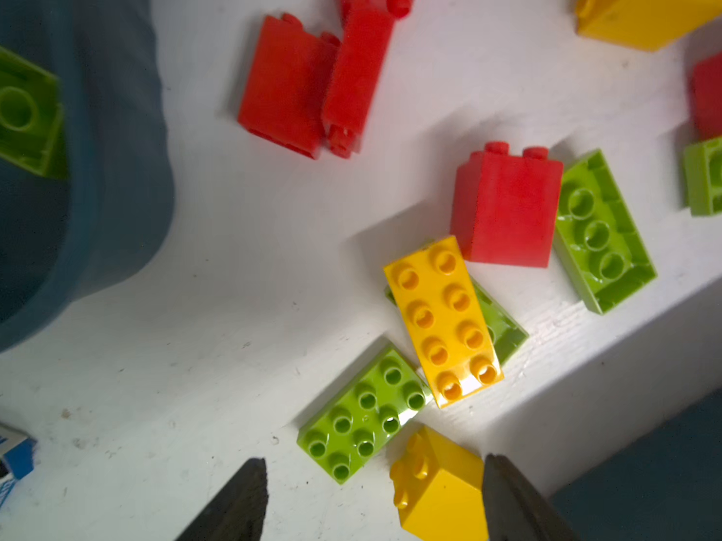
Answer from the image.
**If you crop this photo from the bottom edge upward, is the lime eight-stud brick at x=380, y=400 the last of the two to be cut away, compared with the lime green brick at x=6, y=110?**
No.

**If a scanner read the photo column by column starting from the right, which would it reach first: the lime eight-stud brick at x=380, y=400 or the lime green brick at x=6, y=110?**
The lime eight-stud brick.

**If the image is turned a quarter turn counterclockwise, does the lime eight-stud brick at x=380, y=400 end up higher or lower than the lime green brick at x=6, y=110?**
Higher.

